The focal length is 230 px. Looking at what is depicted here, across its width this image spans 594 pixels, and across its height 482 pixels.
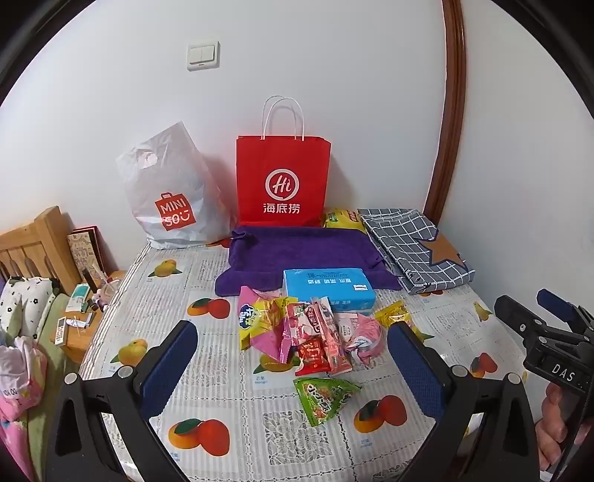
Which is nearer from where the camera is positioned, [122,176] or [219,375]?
[219,375]

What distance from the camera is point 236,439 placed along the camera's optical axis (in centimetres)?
20.9

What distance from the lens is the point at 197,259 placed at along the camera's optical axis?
20.54 inches

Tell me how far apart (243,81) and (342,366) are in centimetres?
67.7

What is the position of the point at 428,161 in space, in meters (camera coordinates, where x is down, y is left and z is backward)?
(-0.349, -0.494, -0.663)

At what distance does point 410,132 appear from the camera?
0.598 m

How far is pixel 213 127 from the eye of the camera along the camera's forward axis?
525mm

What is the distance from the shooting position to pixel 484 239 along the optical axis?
530 mm

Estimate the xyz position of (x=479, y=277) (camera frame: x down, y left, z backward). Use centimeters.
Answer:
(6.6, -61.0, -55.8)

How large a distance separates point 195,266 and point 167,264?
0.076 meters

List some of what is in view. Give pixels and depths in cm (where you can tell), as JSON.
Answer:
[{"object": "bed", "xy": [26, 334]}, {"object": "blue tissue box", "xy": [330, 287], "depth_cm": 38.2}, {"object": "bench", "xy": [102, 327], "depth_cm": 31.0}, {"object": "green packet", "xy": [325, 399], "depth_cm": 24.2}, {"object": "purple cloth tray", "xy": [304, 256], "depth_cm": 55.8}]

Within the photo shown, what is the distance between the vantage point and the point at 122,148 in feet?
1.604

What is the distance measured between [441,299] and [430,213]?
17.65 inches

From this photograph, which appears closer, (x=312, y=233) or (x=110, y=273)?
(x=312, y=233)

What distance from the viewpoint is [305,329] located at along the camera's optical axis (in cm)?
32.0

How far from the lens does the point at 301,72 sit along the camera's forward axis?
46.8cm

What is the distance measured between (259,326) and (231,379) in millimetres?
89

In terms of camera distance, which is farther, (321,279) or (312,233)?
(312,233)
